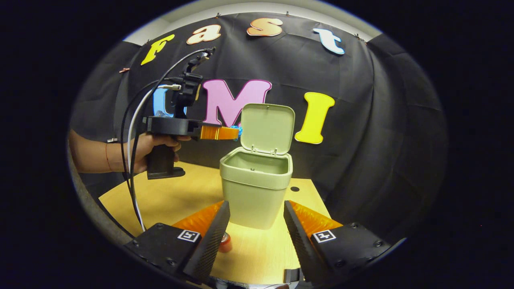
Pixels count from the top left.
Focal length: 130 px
In the camera's frame, what displacement brings the cream desktop garbage bin at (255, 165) to where the lid at (266, 119) is? Give left/right, up/down and forward/back.
38 mm to the right; 195 mm up; 84 mm back.
is the lid narrow enough for a gripper opening of 400 mm?
Yes.
